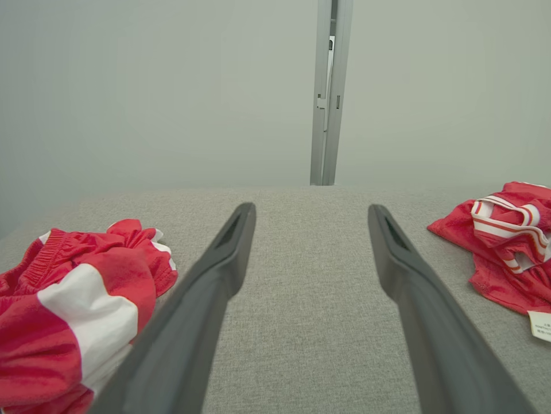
**Question:** Is the spot at [247, 350] less than 0.2 m away from where the picture was taken?
a: Yes b: No
**Answer:** b

**Question:** How much further from the camera does the spot at [435, 38] appear to be than the spot at [413, 305]?
a: 0.41 m b: 1.31 m c: 0.89 m d: 0.61 m
**Answer:** d

**Question:** Which one is deeper in the image, the spot at [457, 214] or the spot at [42, 296]?
a: the spot at [457, 214] b: the spot at [42, 296]
**Answer:** a

